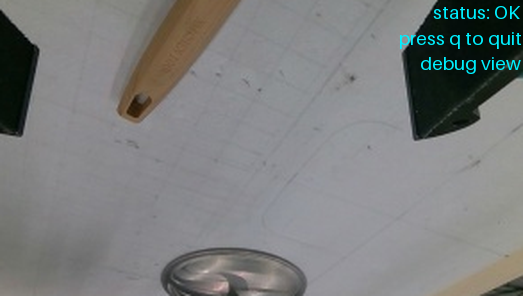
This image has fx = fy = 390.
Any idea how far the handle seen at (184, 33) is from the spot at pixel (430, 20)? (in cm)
12.4
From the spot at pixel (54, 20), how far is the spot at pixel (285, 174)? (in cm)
16.9
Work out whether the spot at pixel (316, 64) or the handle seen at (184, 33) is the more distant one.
spot at pixel (316, 64)
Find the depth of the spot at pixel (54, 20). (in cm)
19.6
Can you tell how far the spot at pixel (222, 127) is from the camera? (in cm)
24.6
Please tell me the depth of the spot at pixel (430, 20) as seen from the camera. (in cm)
8.0
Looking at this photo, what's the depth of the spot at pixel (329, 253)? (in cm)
35.6
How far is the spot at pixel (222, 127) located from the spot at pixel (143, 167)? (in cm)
7.0
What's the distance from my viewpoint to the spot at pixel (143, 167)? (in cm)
27.4
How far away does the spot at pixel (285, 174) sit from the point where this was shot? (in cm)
27.6
